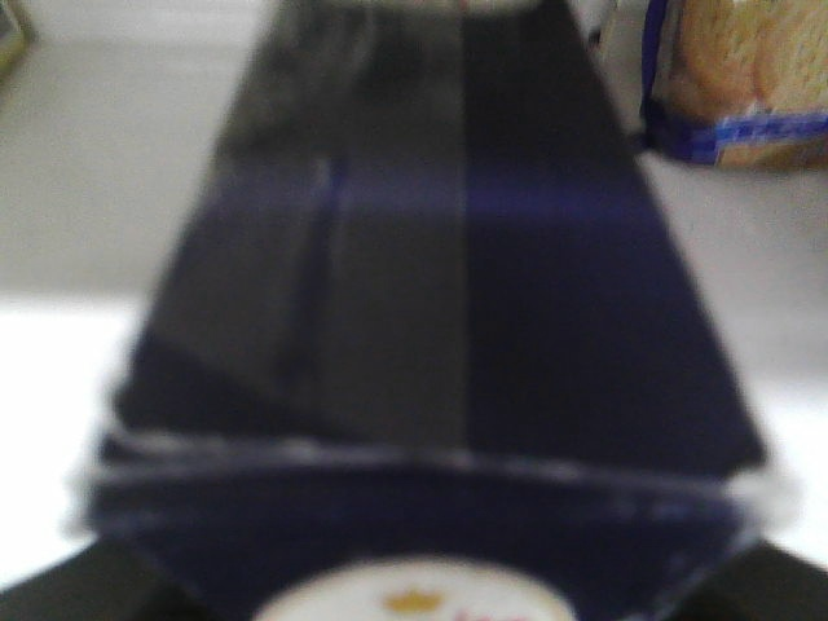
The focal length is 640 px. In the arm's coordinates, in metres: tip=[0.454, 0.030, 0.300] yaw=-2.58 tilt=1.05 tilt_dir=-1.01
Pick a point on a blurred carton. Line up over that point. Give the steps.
Blurred carton: at (453, 324)
Where the gripper would land: (412, 450)
Error right in the picture ≈ 0.003 m
Error up in the picture ≈ -0.012 m, after correcting for the viewing angle (in raw pixels, the point is above the landing spot)
Picture right, in the arm's axes = (cos(yaw), sin(yaw)) = (cos(-2.58), sin(-2.58)) = (-0.846, -0.533)
Picture up, in the arm's axes = (-sin(yaw), cos(yaw)) = (0.533, -0.846)
Move = error right × picture right + error up × picture up = 0.003 × (-0.846, -0.533) + (-0.012) × (0.533, -0.846) = (-0.009, 0.009) m
Goal = tip + move = (0.454, 0.030) + (-0.009, 0.009) = (0.445, 0.039) m
Distance to move = √((-0.009)² + 0.009²) = 0.013 m
Lined up before moving (within 0.02 m)? 0.013 < 0.02, so yes
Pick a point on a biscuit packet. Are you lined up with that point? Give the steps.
Biscuit packet: at (738, 78)
Where the gripper would land: (412, 450)
Error right in the picture ≈ 0.112 m
Error up in the picture ≈ 0.144 m
Picture right, in the arm's axes = (cos(yaw), sin(yaw)) = (cos(-2.58), sin(-2.58)) = (-0.846, -0.533)
Picture up, in the arm's axes = (-sin(yaw), cos(yaw)) = (0.533, -0.846)
Move = error right × picture right + error up × picture up = 0.112 × (-0.846, -0.533) + 0.144 × (0.533, -0.846) = (-0.018, -0.182) m
Goal = tip + move = (0.454, 0.030) + (-0.018, -0.182) = (0.436, -0.152) m
Distance to move = √((-0.018)² + (-0.182)²) = 0.183 m
Lined up (within 0.02 m)? 0.183 ≥ 0.02, so no
